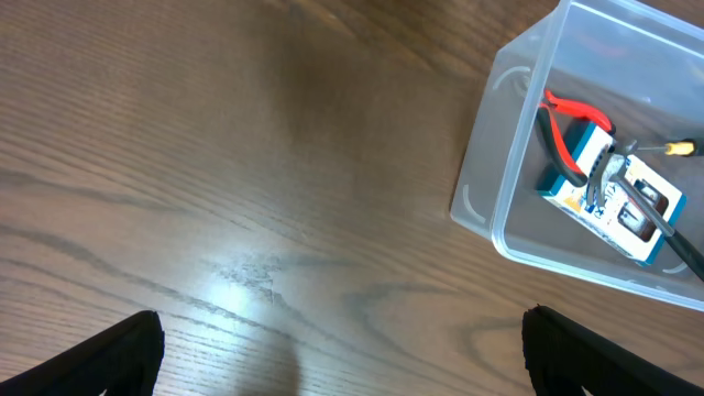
Relative move from jaws to the container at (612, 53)?
Approximately 20.9 centimeters right, 5.2 centimeters up and 24.0 centimeters forward.
Determine how far the end effector tips are from the screwdriver.
40.8 centimeters in a straight line.
Looking at the image, is the red-handled pliers situated on the gripper's left or right?
That's right.
